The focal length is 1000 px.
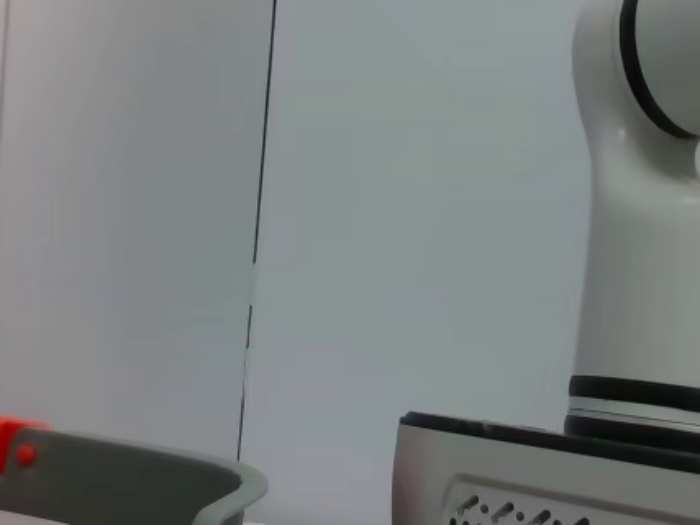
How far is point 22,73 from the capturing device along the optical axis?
62.6 centimetres

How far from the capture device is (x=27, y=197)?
2.101 ft

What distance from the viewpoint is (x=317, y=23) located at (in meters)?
0.95

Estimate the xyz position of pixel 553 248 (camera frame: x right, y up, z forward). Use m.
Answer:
(0.177, 0.012, 0.874)

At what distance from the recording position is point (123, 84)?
0.73 m

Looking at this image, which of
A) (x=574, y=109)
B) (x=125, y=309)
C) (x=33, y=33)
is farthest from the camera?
(x=574, y=109)

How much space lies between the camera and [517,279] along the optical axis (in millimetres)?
883

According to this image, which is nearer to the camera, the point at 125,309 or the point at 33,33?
the point at 33,33

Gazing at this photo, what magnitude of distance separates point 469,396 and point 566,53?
12.31 inches

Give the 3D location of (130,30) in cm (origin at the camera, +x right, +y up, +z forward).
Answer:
(-16.2, 17.1, 73.7)

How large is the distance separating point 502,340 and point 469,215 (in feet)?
0.38

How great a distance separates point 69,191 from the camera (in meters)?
0.68

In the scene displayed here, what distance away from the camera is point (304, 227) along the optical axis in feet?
3.10

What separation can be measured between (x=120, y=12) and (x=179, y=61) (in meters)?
0.09

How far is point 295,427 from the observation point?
94.4 cm

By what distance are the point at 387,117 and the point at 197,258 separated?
22.1 cm

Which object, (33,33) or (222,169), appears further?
(222,169)

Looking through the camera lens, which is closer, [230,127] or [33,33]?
[33,33]

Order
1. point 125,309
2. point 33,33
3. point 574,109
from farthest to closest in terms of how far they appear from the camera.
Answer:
1. point 574,109
2. point 125,309
3. point 33,33

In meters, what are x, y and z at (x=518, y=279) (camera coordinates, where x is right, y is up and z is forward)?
(0.149, -0.015, 0.883)

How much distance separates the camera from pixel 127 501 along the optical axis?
404mm

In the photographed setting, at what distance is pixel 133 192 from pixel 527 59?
367 mm

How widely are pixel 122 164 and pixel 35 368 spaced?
0.17 metres
